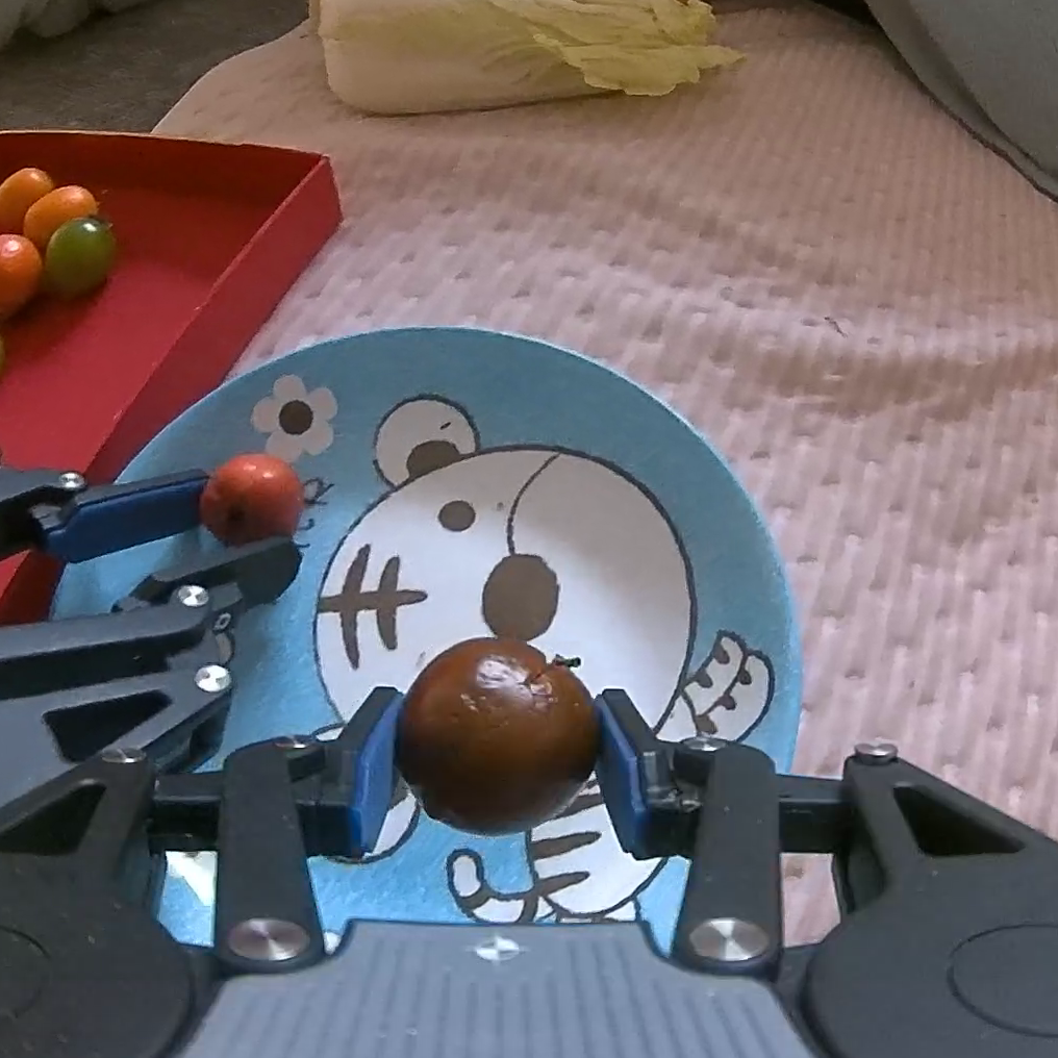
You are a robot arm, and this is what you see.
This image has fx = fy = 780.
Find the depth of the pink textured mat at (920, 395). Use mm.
242 millimetres
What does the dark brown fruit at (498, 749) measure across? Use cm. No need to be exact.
3 centimetres
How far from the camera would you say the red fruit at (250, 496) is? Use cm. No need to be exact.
20 centimetres
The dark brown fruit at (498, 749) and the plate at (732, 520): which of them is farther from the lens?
the plate
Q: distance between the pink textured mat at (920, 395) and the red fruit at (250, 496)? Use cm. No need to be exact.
22 centimetres
